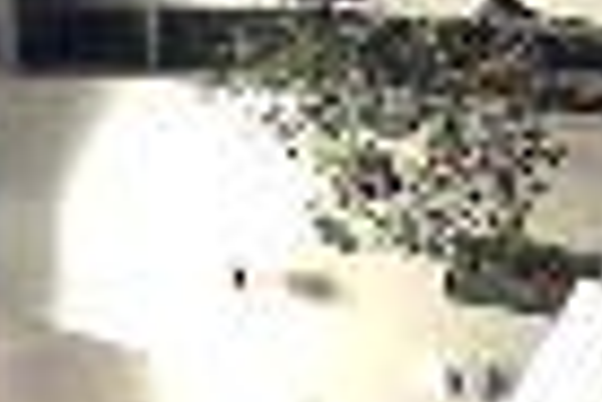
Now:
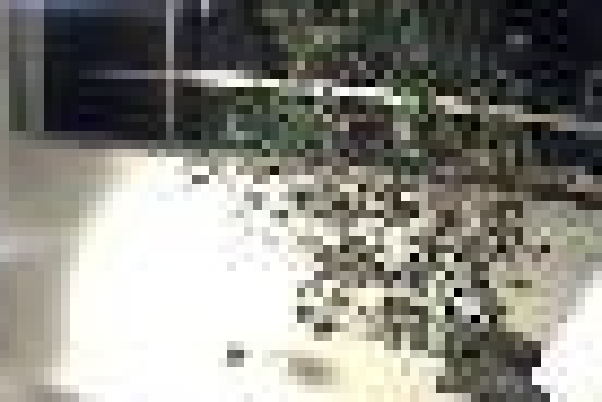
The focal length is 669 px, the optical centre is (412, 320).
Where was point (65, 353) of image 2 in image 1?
[62, 291]
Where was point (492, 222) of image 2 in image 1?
[504, 130]
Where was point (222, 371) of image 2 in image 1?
[226, 294]
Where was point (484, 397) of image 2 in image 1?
[495, 303]
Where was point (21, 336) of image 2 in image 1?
[16, 277]
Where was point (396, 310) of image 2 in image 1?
[416, 220]
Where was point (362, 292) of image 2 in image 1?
[367, 205]
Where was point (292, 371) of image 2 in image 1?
[297, 290]
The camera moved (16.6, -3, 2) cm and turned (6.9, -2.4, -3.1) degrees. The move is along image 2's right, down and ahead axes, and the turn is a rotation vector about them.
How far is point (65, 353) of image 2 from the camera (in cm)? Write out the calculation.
Match in image 1: (62, 291)
Lens distortion: too large to triangulate
Depth ≈ 366.9 cm
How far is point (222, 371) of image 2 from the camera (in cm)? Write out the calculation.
Match in image 1: (226, 294)
Lens distortion: small
Corrected for the turn = (226, 294) rotated by (-6.9, 2.4, 3.1) degrees = (255, 365)
Disparity in x = 255 − 222 = 33 px
Pixels from centre = 255 − 412 = -157 px
Depth = (focal length × move right − pixels from centre × move ahead) ÷ disparity = (669 × 16.6 − (-157) × 2) ÷ 33 = (11105.4 − (-314)) ÷ 33 = 11419.4 ÷ 33 = 346.0 cm
